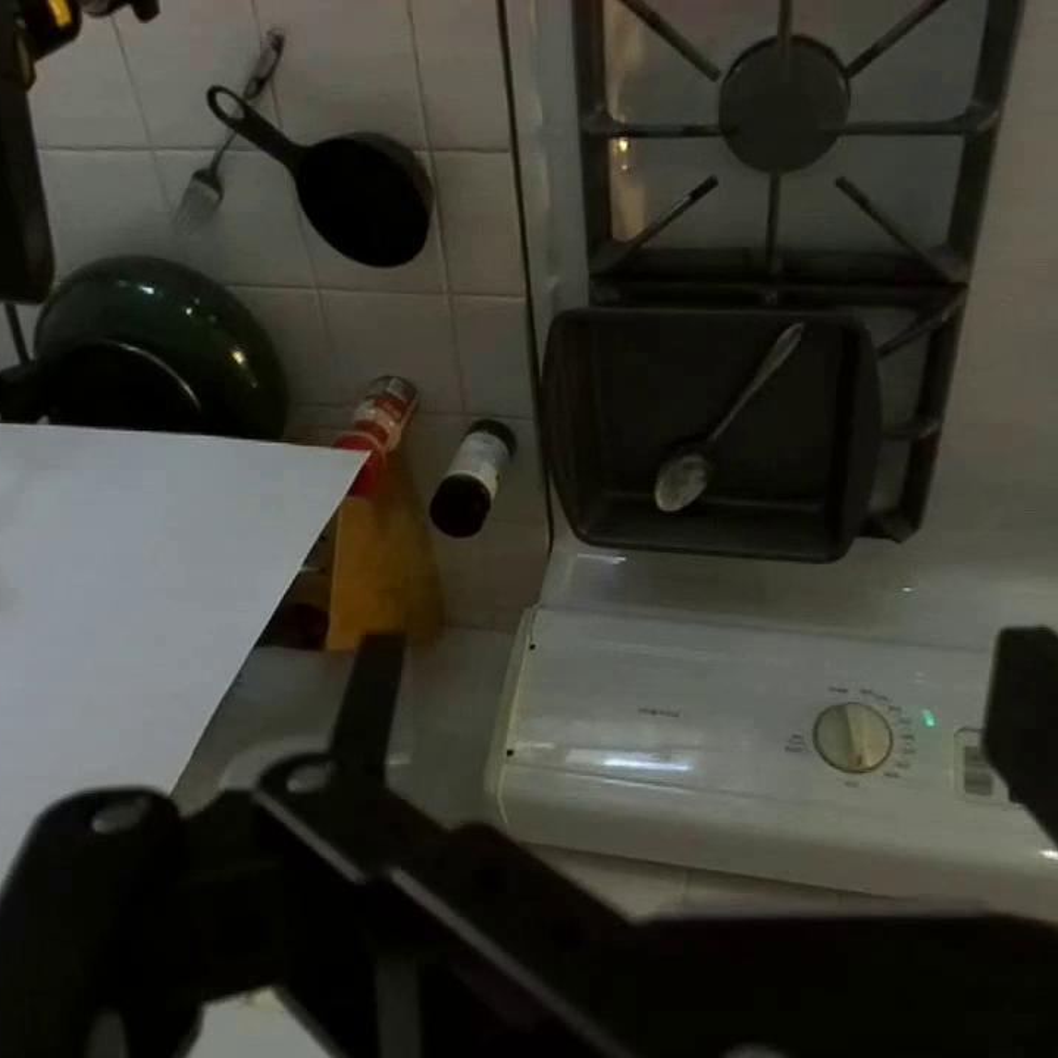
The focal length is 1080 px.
Question: How wide should I open the fingers to get around the knob located at (851, 725)? Spell it out.
Answer: Six centimetres

Question: From the camera, how far is the knob located at (851, 725)? Spell it out.
Answer: Eighty-one centimetres

